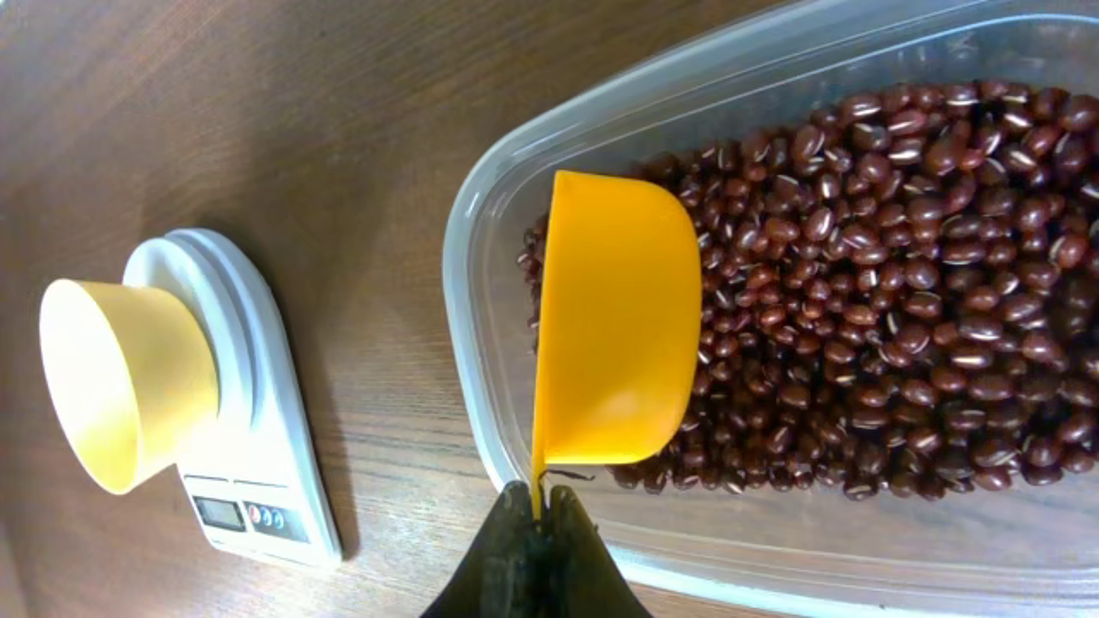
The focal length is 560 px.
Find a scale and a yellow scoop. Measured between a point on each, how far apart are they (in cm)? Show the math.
Scale: pixel (246, 462), depth ≈ 34.2 cm
Yellow scoop: pixel (620, 320), depth ≈ 10.2 cm
Gap in the image plane ≈ 21.9 cm
Depth gap = 34.2 − 10.2 = 24.0 cm
Distance = √(gap in the image plane² + depth gap²) = √(21.9² + 24.0²) = 32.5 cm
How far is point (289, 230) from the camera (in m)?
0.32
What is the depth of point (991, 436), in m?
0.12
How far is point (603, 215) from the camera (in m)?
0.11
